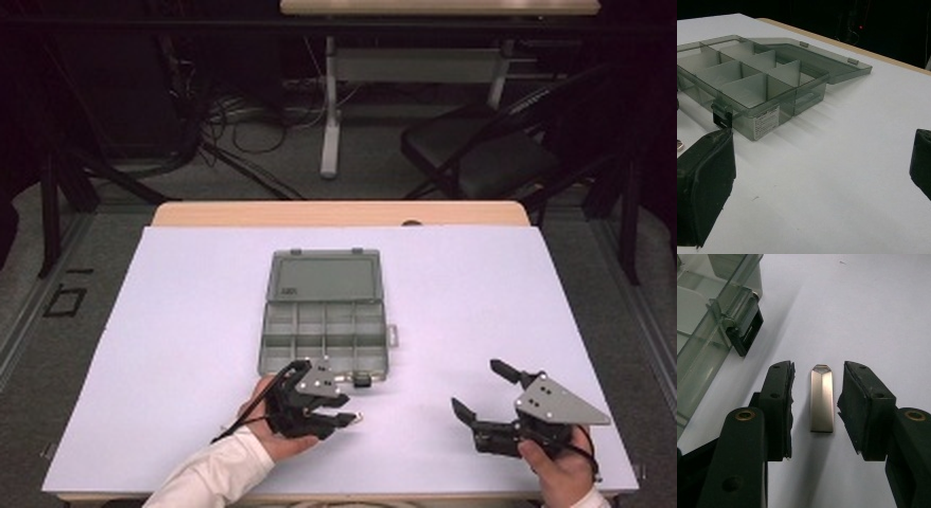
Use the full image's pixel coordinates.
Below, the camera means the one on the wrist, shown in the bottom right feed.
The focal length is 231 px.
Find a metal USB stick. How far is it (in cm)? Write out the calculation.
Position in the image: (822, 398)
Edges: (822, 364), (822, 432)
Apparent size = 432 - 364 = 68 px
True size ≈ 3.9 cm
Distance = focal length * true size / apparent size = 231 * 3.9 / 68 = 13.2 cm
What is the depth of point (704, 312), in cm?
10.9
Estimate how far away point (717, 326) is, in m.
0.108
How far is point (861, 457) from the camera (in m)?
0.119
